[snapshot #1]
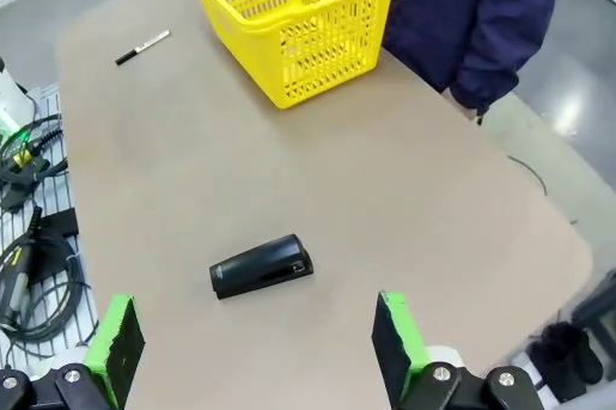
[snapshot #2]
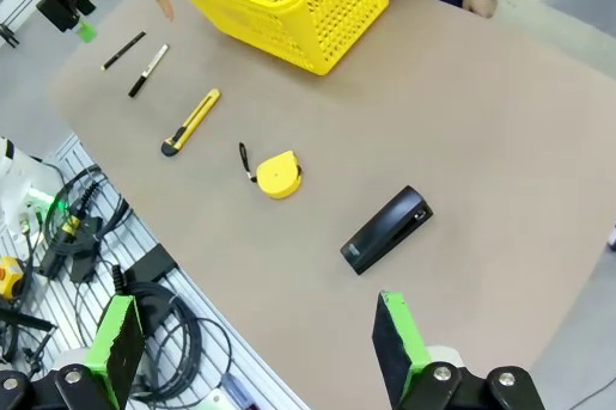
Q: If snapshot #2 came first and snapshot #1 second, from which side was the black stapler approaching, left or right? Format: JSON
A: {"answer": "right"}
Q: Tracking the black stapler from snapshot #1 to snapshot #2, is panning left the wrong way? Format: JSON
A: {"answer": "yes"}
